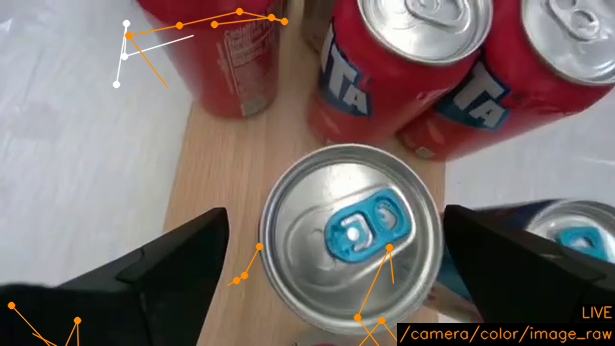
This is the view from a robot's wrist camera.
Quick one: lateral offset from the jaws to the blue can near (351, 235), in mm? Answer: right: 4 millimeters
